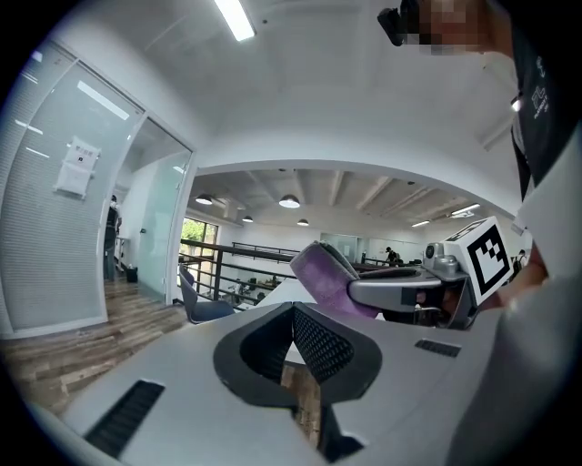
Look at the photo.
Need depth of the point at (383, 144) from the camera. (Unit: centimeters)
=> Roughly 142.5 cm.
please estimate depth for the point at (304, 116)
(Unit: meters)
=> Roughly 1.700 m.
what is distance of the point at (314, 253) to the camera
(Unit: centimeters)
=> Roughly 16.6 cm.
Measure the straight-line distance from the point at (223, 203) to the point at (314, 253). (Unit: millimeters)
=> Roughly 5709 mm.
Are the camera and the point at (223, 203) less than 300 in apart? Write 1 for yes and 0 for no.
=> 1
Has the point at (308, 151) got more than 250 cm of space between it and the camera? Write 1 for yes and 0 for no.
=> 0
